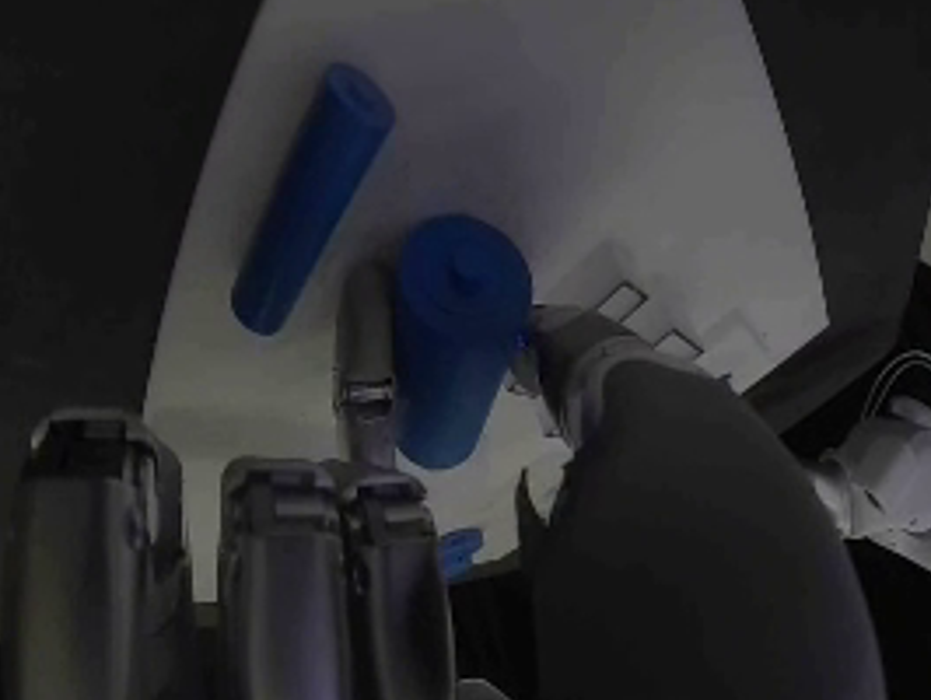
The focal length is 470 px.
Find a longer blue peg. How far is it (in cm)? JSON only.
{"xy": [313, 194], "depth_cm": 7.8}
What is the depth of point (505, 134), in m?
0.10
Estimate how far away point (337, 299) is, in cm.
12.5
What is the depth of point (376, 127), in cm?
7.2
